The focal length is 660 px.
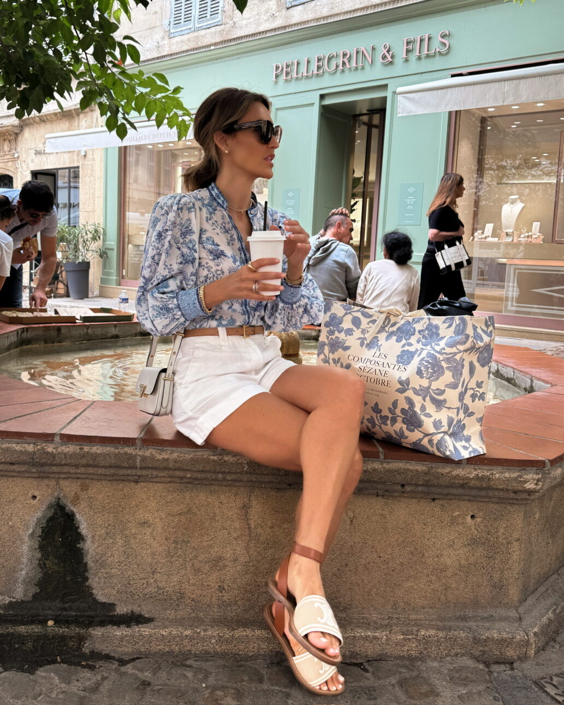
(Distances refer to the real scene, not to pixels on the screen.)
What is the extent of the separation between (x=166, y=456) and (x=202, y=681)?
2.08 feet

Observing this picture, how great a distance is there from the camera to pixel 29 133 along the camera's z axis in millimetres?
15844

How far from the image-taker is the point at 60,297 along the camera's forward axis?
543 inches

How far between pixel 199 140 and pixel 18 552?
58.9 inches

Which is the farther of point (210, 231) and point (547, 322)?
point (547, 322)

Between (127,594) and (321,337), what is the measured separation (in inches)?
41.2

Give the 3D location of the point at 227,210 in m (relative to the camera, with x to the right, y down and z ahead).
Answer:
(-0.19, -0.49, 2.28)

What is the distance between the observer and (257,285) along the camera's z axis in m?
1.89

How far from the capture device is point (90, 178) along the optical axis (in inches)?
561

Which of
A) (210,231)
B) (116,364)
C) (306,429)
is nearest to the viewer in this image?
(306,429)

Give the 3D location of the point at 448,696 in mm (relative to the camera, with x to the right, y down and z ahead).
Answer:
(454, 940, 1789)

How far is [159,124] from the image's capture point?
350 cm

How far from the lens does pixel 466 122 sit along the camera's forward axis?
9.06m

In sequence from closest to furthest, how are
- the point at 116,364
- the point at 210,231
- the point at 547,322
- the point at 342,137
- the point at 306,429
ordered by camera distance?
the point at 306,429
the point at 210,231
the point at 116,364
the point at 547,322
the point at 342,137

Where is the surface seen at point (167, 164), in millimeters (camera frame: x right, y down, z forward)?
(-2298, -3768, 13148)

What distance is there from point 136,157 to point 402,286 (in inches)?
377

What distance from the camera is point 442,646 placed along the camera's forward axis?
2037 mm

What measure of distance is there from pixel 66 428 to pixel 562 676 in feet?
5.45

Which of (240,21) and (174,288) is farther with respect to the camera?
(240,21)

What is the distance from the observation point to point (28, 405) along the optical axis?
2.34 meters

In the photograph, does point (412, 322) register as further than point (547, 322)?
No

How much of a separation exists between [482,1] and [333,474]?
8.80 metres

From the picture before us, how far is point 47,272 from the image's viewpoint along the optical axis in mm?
5855
